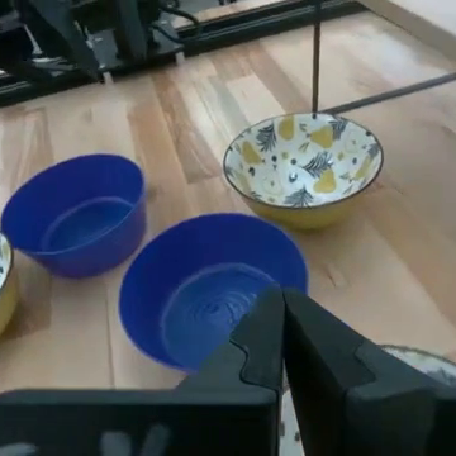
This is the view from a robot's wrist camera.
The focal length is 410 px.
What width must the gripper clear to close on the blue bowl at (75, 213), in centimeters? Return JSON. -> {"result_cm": 11.7}
